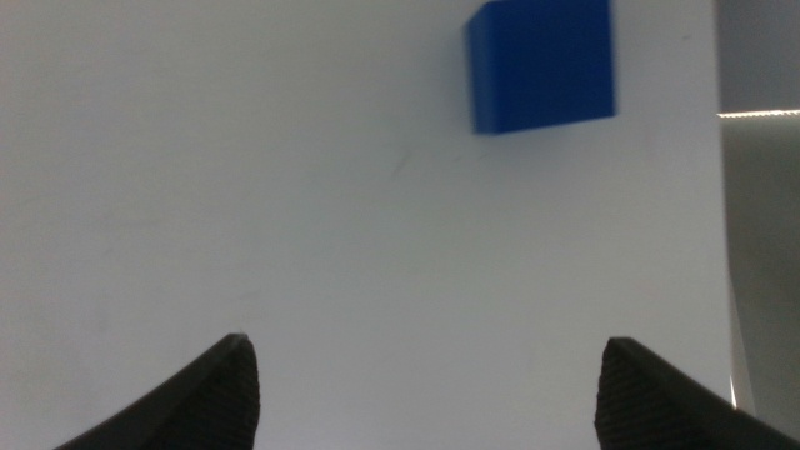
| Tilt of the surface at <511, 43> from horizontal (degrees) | 7 |
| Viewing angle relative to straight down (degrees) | 11 |
